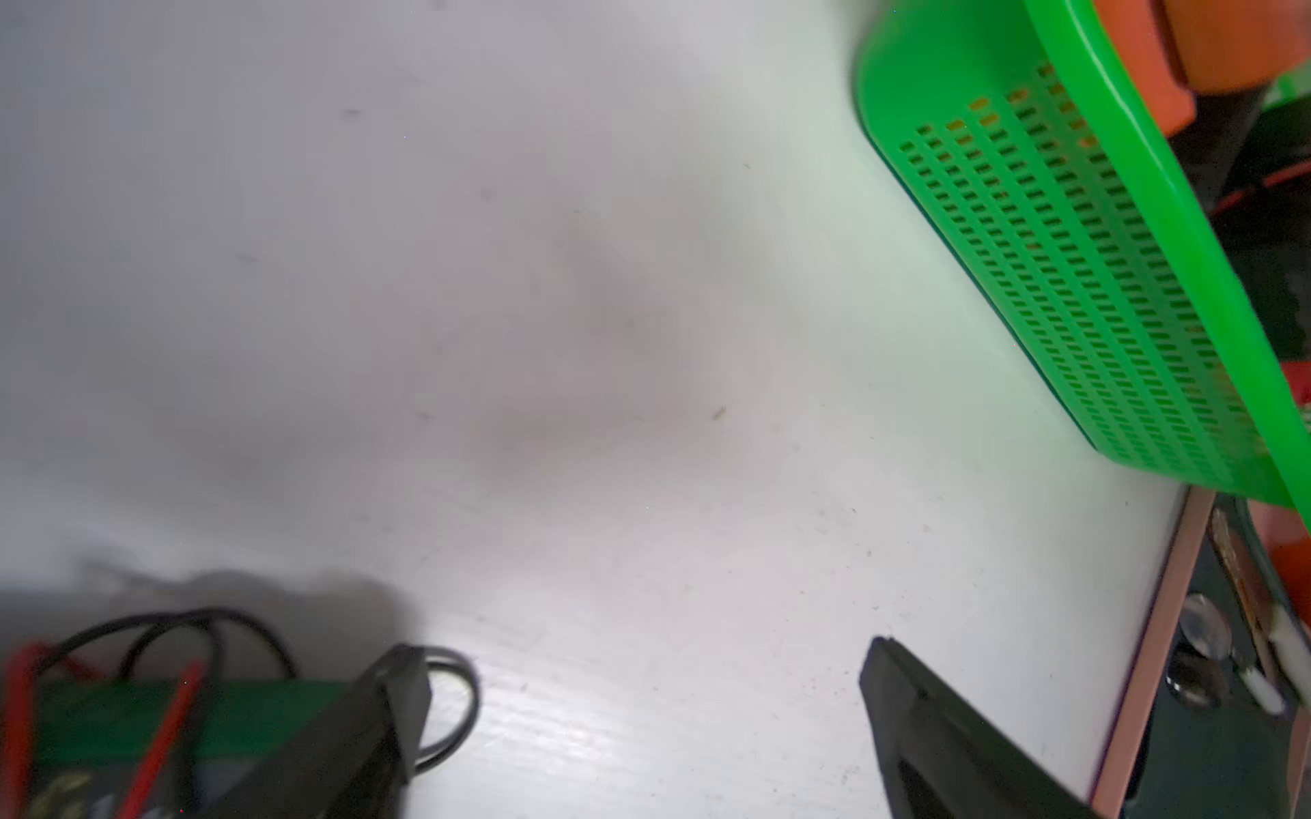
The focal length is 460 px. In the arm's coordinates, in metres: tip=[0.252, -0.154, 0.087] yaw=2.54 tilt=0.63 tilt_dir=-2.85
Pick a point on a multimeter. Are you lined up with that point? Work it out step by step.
Multimeter: pixel (106, 738)
Where the gripper would land if lowered straight down: (558, 551)
Error right in the picture ≈ -0.106 m
Error up in the picture ≈ -0.019 m
Picture right, in the arm's axes = (cos(yaw), sin(yaw)) = (cos(2.54), sin(2.54)) = (-0.824, 0.566)
Picture up, in the arm's axes = (-sin(yaw), cos(yaw)) = (-0.566, -0.824)
Move = error right * picture right + error up * picture up = -0.106 * (-0.824, 0.566) + (-0.019) * (-0.566, -0.824) = (0.098, -0.044) m
New position = tip + move = (0.252, -0.154) + (0.098, -0.044) = (0.350, -0.198) m
Length of the move = sqrt(0.098^2 + (-0.044)^2) = 0.107 m
Lined up (within 0.02 m)? 0.107 >= 0.02, so no
